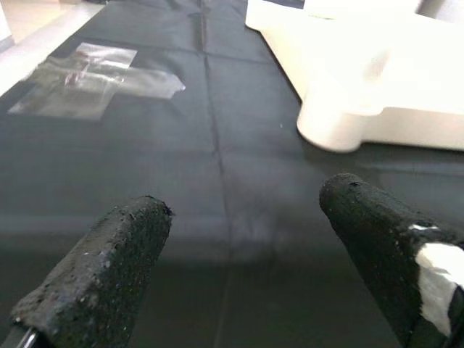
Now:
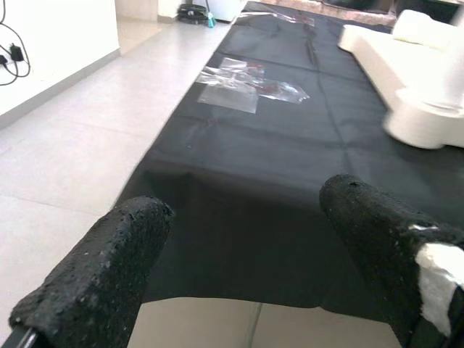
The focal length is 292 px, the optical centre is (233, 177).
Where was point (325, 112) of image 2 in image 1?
[203, 107]
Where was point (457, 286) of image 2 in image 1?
on the gripper
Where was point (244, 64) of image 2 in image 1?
[107, 50]
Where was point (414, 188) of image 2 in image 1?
[301, 202]
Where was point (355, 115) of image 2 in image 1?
[241, 106]
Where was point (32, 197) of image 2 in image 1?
out of view
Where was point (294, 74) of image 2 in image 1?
[173, 59]
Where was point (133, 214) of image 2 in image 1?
on the gripper
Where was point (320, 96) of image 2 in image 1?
[201, 86]
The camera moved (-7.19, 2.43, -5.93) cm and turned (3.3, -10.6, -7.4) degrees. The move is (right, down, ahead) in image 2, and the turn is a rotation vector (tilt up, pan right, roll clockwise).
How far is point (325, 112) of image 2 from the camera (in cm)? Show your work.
Match in image 1: (203, 107)
Lens distortion: small
With the camera's turn undone = (203, 107) rotated by (-3.3, 10.6, 7.4) degrees = (265, 125)
Disparity in x = 265 - 325 = -60 px
Pixels from centre = 265 - 233 = 32 px
Depth = (focal length · move right - pixels from centre · move ahead) / disparity = (292 · (-7.19) - 32 · (-5.93)) / (-60) = (-2099.48 - (-189.76)) / (-60) = -1909.72 / (-60) = 31.8 cm
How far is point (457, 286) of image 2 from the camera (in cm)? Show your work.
Match in image 1: it moves with the camera, so can't triangulate
Estimated depth ≈ 5.3 cm
